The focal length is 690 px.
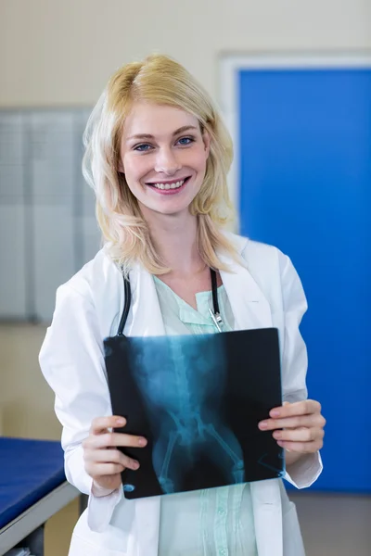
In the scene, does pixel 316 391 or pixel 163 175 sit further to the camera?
pixel 316 391

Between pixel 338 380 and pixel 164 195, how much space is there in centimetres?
242

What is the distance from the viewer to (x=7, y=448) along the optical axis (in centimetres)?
206

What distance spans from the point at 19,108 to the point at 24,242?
2.10 ft

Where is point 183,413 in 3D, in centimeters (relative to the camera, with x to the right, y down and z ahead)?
(0, 20, 102)

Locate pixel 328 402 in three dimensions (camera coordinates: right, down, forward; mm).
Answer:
(689, 600, 3307)

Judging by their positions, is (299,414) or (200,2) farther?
(200,2)

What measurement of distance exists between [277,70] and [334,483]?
1999 mm

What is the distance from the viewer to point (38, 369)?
3.34 meters

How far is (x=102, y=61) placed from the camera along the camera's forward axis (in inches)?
129

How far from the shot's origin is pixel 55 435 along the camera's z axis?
3.33 metres

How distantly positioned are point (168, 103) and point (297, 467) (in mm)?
634

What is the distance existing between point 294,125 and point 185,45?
64cm

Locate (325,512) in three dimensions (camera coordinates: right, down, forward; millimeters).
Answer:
(643, 1082, 3164)

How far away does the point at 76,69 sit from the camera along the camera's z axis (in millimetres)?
3283

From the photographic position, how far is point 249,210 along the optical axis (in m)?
3.29

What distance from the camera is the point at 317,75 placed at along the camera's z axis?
3.23 metres

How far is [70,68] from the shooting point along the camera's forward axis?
129 inches

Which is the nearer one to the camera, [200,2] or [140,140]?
[140,140]

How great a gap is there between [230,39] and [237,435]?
2583 mm

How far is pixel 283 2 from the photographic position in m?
3.19
